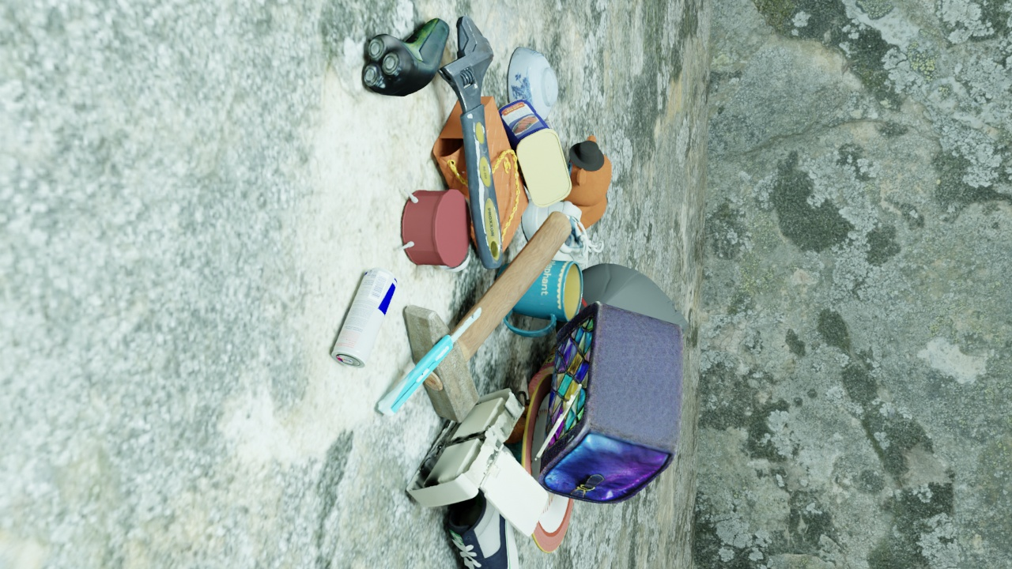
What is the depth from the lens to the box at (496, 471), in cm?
79.5
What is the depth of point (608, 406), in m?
0.84
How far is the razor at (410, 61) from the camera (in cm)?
71.8
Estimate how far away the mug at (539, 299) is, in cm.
98.2
